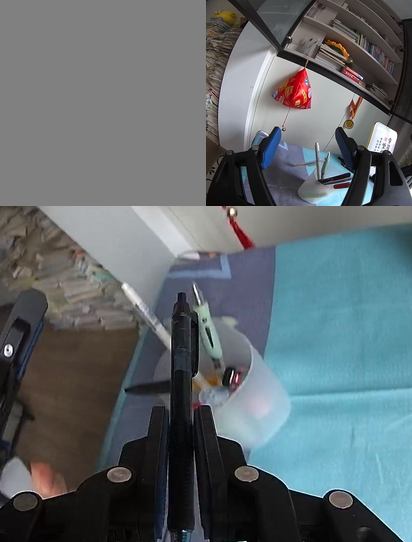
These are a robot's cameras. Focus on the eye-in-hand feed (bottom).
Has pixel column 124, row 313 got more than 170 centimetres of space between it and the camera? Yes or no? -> No
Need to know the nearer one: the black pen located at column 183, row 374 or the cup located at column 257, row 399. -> The black pen
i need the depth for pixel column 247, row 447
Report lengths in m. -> Approximately 0.261 metres
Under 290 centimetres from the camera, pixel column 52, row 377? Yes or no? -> Yes
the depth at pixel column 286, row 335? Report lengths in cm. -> Approximately 28.9 centimetres
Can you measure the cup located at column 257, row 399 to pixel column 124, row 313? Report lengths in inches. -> Approximately 42.0 inches
